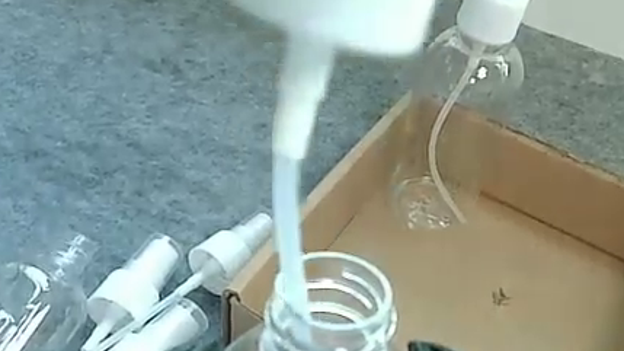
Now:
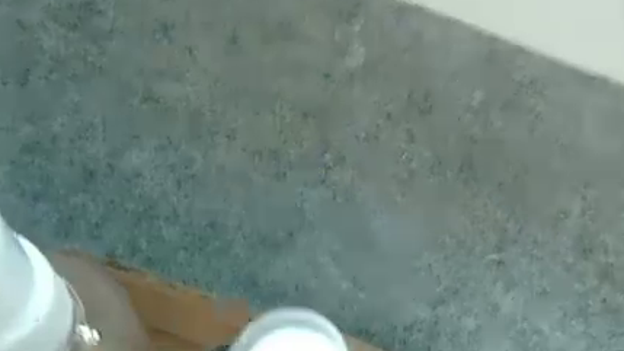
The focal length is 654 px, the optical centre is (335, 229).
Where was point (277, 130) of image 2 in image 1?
[539, 106]
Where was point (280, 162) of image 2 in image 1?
[540, 122]
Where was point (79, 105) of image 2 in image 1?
[411, 68]
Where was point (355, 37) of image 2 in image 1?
[594, 72]
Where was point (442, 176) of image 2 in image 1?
out of view
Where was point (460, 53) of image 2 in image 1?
out of view
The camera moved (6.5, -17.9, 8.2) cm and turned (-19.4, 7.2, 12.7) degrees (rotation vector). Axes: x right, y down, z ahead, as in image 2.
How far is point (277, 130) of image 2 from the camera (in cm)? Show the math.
In image 1: (539, 106)
Lens distortion: small
Without the rotation = (539, 106) rotated by (19.4, -7.2, -12.7) degrees = (413, -180)
Shift in y = -180 − 130 = -310 px
Pixels from centre = -180 − 229 = -409 px
Depth = (focal length × move down − pixels from centre × move ahead) ÷ shift = (654 × (-17.9) − (-409) × 8.2) ÷ (-310) = (-11706.6 − (-3353.8)) ÷ (-310) = -8352.8 ÷ (-310) = 26.9 cm
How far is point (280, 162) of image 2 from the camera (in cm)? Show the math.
In image 1: (540, 122)
Lens distortion: small
Without the rotation = (540, 122) rotated by (19.4, -7.2, -12.7) degrees = (416, -160)
Shift in y = -160 − 162 = -322 px
Pixels from centre = -160 − 229 = -389 px
Depth = (focal length × move down − pixels from centre × move ahead) ÷ shift = (654 × (-17.9) − (-389) × 8.2) ÷ (-322) = (-11706.6 − (-3189.8)) ÷ (-322) = -8516.8 ÷ (-322) = 26.4 cm
